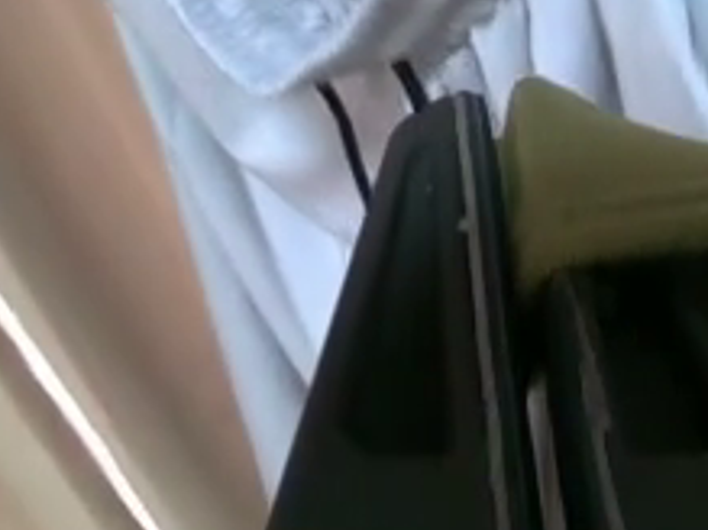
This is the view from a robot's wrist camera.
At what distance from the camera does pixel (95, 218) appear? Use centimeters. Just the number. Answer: 68.9
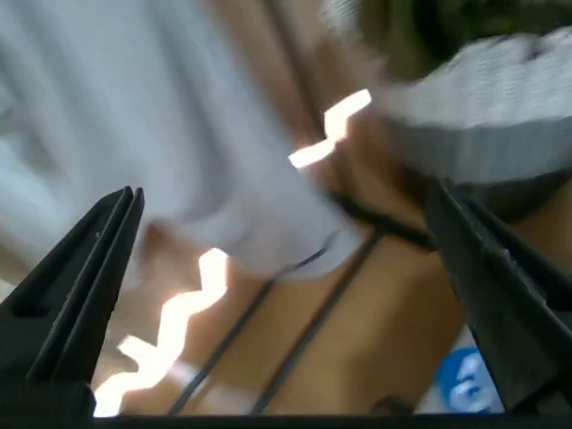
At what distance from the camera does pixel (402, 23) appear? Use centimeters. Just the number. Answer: 53.5
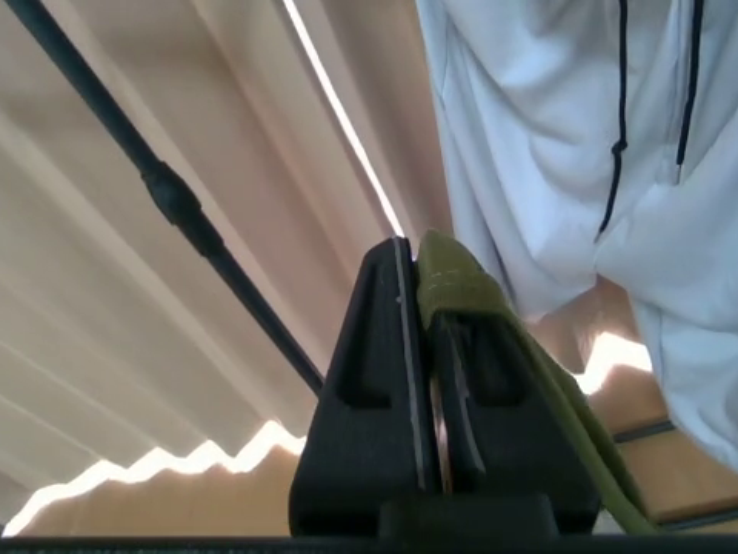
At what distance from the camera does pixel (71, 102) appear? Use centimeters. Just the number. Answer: 66.4
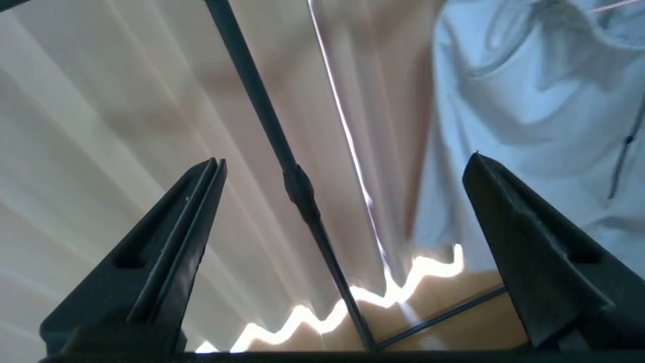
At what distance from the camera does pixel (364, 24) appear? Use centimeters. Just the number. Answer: 57.1
